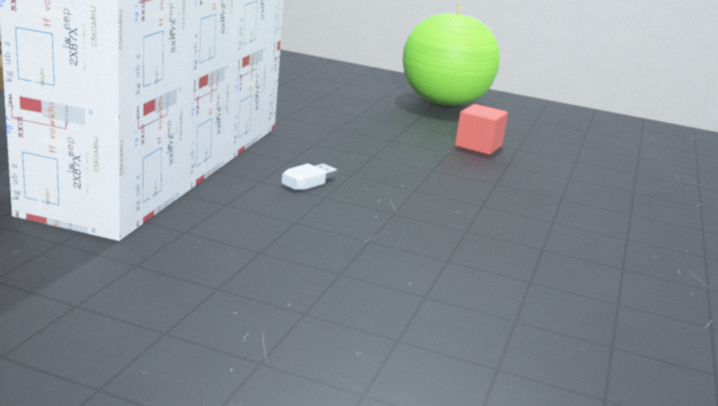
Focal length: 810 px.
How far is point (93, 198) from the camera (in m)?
0.39
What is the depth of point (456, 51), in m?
0.64
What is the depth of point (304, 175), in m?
0.48
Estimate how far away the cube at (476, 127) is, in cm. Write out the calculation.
Real size: about 3.3 cm
Edges: (459, 124), (503, 134)
Size in the image = sqrt((503 - 459)^2 + (134 - 124)^2) = 45 px
Distance from the camera = focal length * real size / size in the image = 810 * 3.3 / 45 = 59.4 cm
